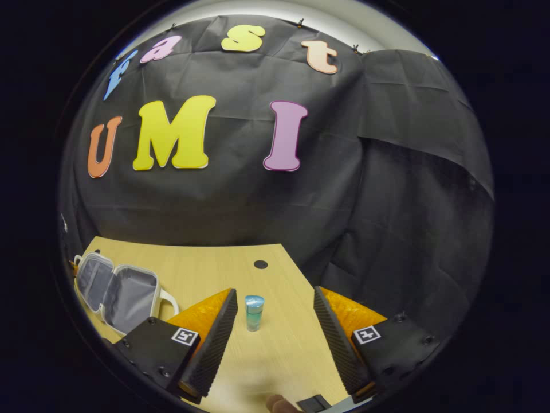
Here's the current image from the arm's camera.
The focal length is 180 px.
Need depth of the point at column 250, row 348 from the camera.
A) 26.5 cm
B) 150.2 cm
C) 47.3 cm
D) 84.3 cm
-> A
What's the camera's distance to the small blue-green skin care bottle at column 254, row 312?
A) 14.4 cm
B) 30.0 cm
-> B
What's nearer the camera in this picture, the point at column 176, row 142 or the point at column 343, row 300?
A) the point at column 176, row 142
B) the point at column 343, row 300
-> B
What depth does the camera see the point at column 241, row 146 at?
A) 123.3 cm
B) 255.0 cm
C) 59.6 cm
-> C
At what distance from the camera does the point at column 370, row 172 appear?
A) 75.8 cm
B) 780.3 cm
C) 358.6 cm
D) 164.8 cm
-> A
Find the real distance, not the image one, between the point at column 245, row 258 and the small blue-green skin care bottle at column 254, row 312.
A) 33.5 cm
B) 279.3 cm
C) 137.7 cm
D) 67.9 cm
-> A
